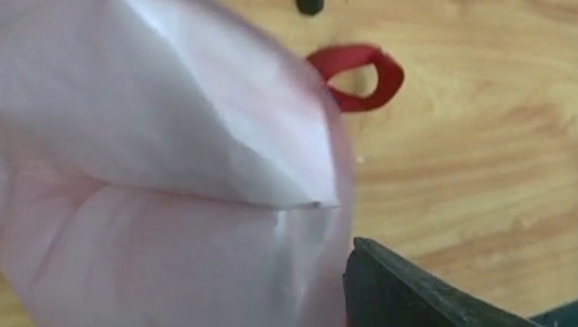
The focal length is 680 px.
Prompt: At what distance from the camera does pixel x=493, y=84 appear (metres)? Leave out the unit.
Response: 0.566

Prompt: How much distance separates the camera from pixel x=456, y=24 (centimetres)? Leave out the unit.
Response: 53.5

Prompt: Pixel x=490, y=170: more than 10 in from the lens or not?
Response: Yes.

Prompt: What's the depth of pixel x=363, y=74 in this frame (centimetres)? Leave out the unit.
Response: 45.5

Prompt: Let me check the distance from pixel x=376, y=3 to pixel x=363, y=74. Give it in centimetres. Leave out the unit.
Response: 5.2

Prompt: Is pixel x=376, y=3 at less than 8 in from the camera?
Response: No.

